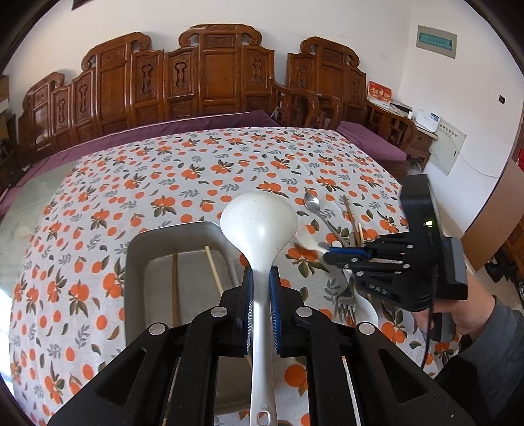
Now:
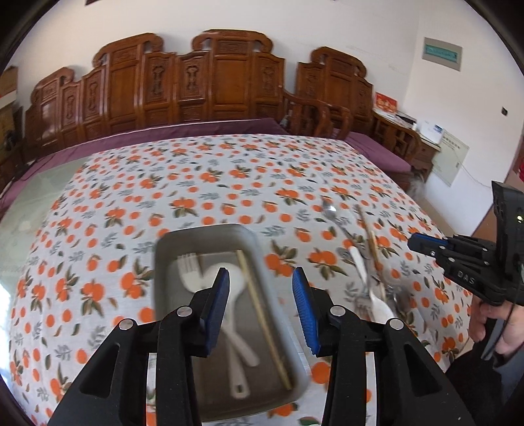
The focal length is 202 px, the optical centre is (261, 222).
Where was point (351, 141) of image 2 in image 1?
[343, 130]
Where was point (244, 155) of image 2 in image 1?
[228, 150]
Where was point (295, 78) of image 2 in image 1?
[286, 69]
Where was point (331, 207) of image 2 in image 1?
[315, 199]
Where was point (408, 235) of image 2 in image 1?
[399, 227]
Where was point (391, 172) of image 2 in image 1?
[386, 161]
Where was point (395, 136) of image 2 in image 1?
[389, 125]
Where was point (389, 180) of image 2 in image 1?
[381, 169]
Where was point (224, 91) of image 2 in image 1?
[214, 86]
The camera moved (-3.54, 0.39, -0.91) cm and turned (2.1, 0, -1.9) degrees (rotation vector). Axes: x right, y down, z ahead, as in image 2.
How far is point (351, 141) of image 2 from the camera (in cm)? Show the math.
Match in image 1: (343, 130)
Lens distortion: too large to triangulate
Depth ~ 105.8 cm
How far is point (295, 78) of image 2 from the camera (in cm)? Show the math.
Match in image 1: (286, 69)
Lens distortion: too large to triangulate
Depth ~ 114.2 cm
